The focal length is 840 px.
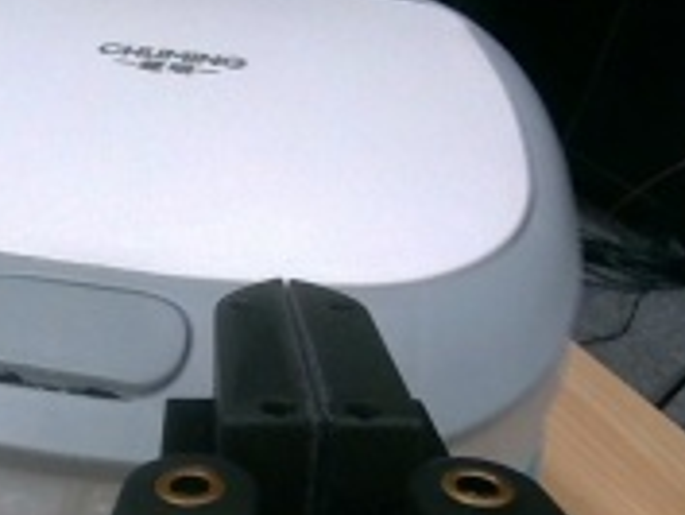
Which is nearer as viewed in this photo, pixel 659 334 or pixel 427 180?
pixel 427 180

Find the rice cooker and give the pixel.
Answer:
(137, 183)

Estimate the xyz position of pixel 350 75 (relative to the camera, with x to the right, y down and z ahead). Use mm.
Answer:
(1, -44, 214)

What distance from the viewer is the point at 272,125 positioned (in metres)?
0.190

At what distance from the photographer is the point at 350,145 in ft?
0.617

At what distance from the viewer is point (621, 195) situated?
1638mm

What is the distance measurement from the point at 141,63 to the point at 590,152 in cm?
151.5

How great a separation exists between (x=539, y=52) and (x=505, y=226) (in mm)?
1473

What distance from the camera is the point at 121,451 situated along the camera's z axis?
124 millimetres

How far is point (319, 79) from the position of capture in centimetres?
21.0

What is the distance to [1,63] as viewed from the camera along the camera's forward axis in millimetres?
198

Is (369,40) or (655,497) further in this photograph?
(655,497)

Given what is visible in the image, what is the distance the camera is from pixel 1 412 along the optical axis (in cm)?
12.4

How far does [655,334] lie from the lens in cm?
153.5

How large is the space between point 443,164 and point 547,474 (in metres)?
0.312

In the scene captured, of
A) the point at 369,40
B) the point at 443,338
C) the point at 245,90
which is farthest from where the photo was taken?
the point at 369,40

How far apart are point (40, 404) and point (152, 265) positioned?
0.112 feet

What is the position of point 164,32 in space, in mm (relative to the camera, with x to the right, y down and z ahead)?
(-47, -58, 219)
